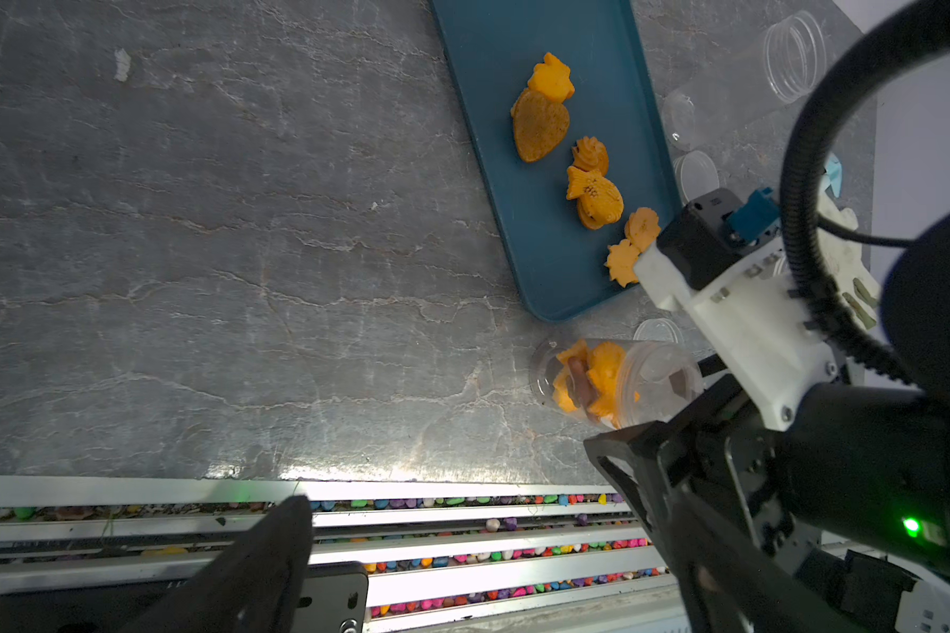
The separation between the fingertips and the teal tray at (491, 56) measures 0.333 metres.
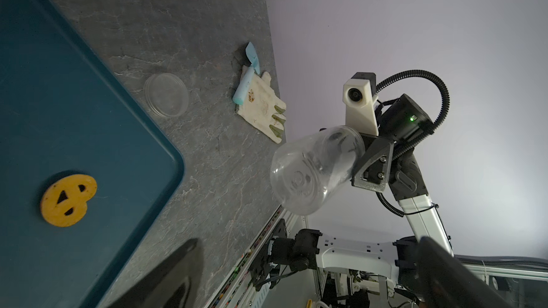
The separation between the fingertips and the pretzel at (68, 200) measures 0.266 metres.
